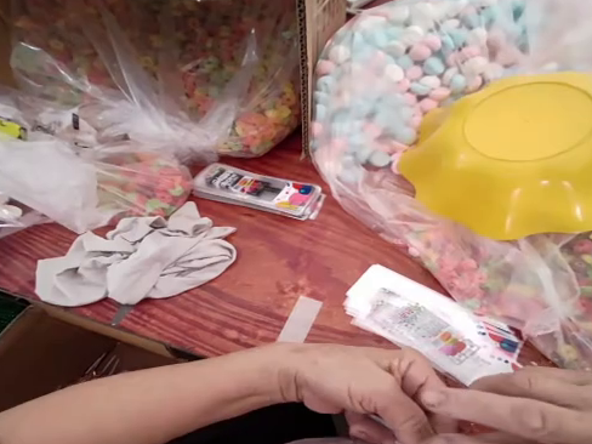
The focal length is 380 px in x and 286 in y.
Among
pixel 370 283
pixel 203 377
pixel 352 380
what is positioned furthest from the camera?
pixel 370 283

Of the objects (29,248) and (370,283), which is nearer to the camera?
(370,283)

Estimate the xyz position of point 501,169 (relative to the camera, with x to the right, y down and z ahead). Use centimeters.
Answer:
(19.5, -6.5, 36.8)

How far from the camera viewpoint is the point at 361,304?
36.9 cm

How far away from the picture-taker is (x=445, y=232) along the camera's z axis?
395mm

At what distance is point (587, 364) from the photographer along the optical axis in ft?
1.007

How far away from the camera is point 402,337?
344 mm

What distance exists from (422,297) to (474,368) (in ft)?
0.309

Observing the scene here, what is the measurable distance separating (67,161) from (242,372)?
265mm

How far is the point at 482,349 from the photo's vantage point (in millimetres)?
331

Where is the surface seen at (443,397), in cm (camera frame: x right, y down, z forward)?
(7.4, 11.6, 17.8)

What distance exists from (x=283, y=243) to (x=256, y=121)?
0.664 ft

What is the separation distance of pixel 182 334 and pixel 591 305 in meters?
0.386

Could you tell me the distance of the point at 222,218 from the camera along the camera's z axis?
1.503 ft

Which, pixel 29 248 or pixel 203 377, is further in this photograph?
pixel 29 248

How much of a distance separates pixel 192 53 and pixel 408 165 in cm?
34.4

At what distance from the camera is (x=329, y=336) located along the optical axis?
0.346 meters

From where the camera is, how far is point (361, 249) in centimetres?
41.9

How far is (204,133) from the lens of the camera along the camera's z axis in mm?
461

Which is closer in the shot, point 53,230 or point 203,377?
point 203,377

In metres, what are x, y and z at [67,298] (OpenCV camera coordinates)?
(-0.232, 0.103, 0.381)

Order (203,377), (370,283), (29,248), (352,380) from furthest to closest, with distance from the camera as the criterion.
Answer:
(29,248)
(370,283)
(203,377)
(352,380)

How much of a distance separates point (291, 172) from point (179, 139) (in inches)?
5.65
